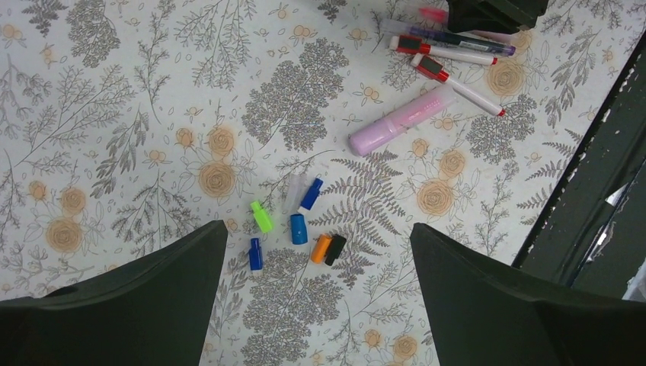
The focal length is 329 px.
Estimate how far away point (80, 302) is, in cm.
6.1
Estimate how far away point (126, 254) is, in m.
0.361
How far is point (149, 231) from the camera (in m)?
0.358
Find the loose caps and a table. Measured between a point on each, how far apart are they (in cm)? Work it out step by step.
Loose caps: pixel (297, 230), depth ~ 34.6 cm
Table: pixel (115, 114), depth ~ 34.6 cm
Offset in the image plane ~ 23.0 cm
Depth offset = 34.6 - 34.6 = 0.0 cm
Straight-line distance = sqrt(offset in the image plane**2 + depth offset**2) = sqrt(23.0**2 + 0.0**2) = 23.0 cm
